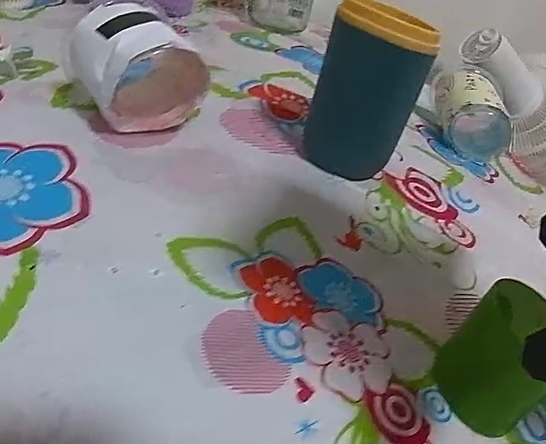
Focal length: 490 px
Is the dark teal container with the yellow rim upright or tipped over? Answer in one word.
Upright
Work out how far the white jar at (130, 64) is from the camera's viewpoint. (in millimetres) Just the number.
239
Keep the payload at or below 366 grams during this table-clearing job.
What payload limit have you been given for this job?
The payload limit is 366 grams.
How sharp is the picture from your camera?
The picture is a little soft and grainy, but the main objects are still easy to make out.
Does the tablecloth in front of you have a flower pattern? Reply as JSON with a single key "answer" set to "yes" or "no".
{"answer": "yes"}
